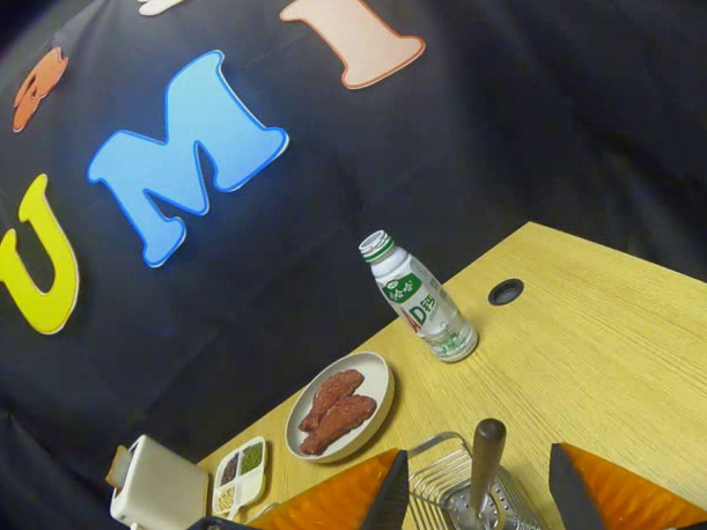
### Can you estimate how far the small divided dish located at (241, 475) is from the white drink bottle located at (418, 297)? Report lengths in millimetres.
452

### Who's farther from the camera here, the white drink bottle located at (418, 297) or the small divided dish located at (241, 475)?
small divided dish

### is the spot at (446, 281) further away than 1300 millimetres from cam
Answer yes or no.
No.

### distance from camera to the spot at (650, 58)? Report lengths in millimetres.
346

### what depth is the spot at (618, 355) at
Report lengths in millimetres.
278

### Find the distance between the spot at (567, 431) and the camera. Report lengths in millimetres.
249

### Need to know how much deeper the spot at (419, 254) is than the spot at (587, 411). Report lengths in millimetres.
404

